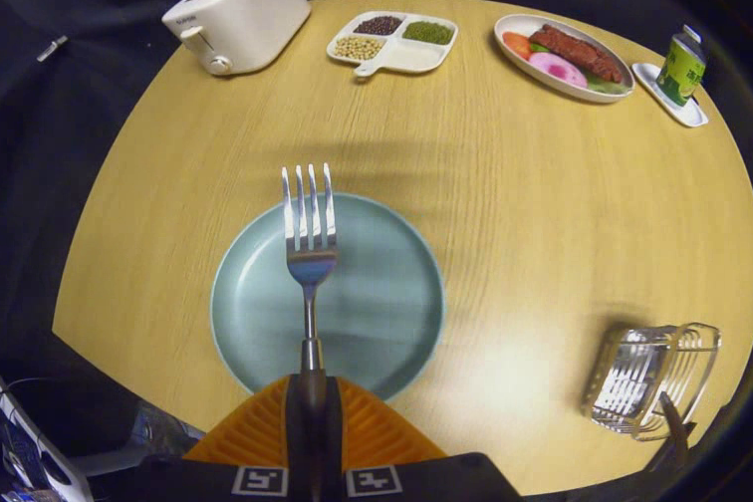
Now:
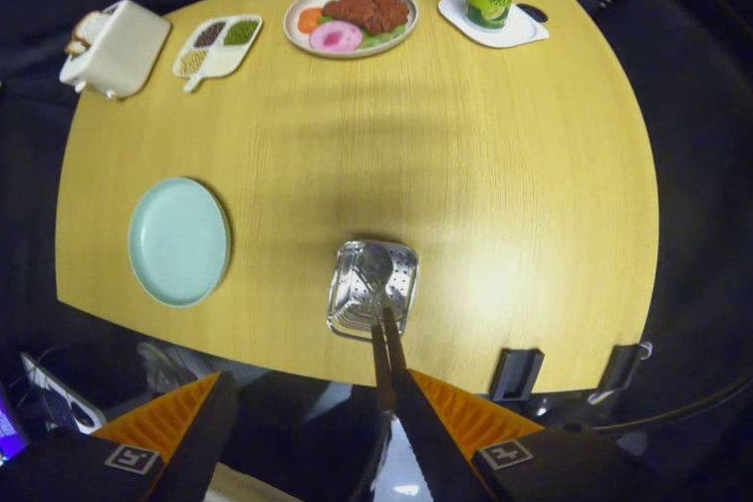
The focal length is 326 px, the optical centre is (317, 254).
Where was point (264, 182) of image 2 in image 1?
[499, 229]
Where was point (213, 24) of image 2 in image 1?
[381, 17]
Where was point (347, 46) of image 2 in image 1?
[575, 84]
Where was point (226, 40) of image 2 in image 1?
[408, 36]
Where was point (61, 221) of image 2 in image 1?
[84, 224]
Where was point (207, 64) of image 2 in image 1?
[386, 54]
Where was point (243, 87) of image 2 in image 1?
[444, 93]
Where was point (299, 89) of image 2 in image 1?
[530, 114]
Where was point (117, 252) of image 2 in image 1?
[171, 293]
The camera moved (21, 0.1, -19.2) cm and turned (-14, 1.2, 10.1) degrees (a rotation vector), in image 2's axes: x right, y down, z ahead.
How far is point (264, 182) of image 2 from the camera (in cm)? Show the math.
Match in image 1: (499, 229)
Lens distortion: too large to triangulate
Estimated depth ≈ 42.8 cm
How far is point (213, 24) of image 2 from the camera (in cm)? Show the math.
Match in image 1: (381, 17)
Lens distortion: too large to triangulate
Estimated depth ≈ 44.5 cm
